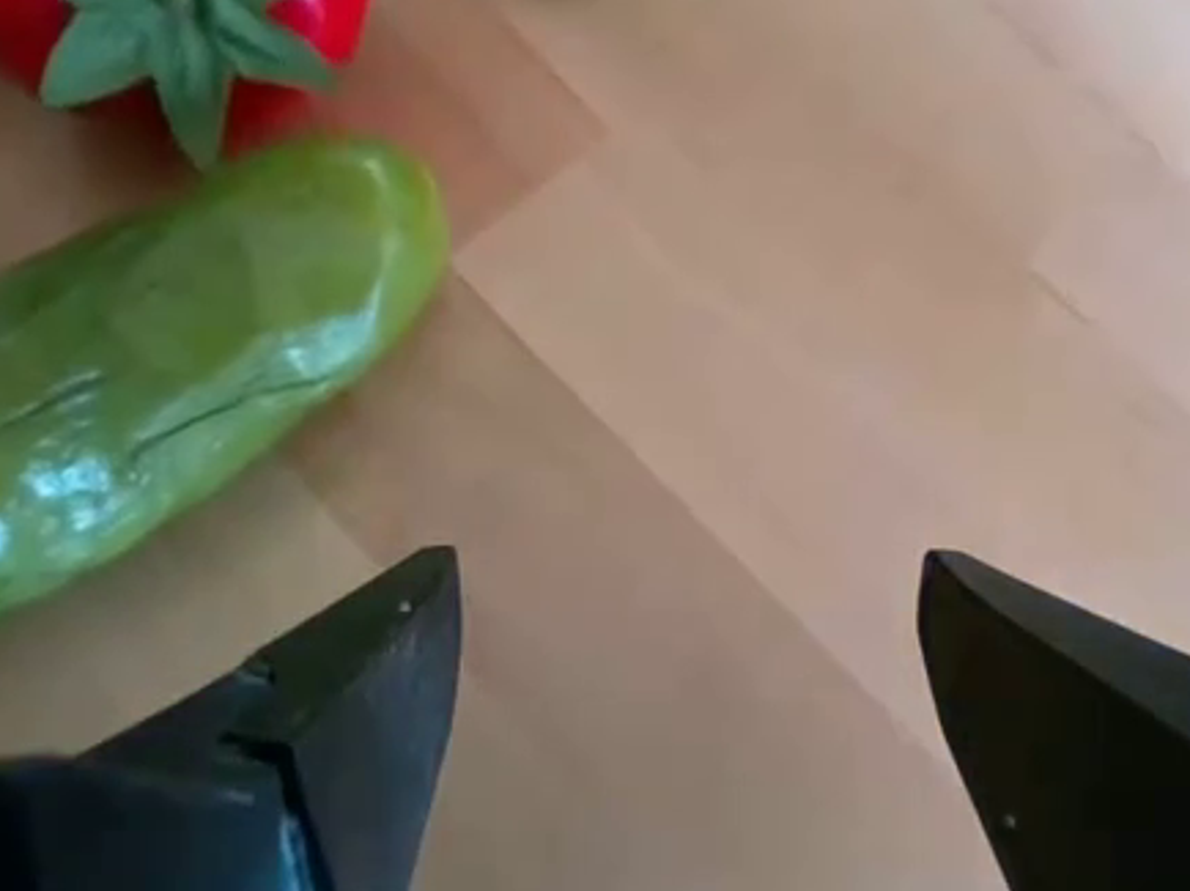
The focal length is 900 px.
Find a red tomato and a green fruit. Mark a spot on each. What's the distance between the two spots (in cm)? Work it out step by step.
Red tomato: pixel (4, 9), depth: about 13.4 cm
Green fruit: pixel (4, 423), depth: about 12.2 cm
Gap across the image: about 6.4 cm
Depth gap = 13.4 - 12.2 = 1.2 cm
Straight-line distance = sqrt(gap across the image^2 + depth gap^2) = sqrt(6.4^2 + 1.2^2) = 6.5 cm
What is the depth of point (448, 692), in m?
0.09
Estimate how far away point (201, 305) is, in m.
0.13
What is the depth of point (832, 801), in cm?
15.6
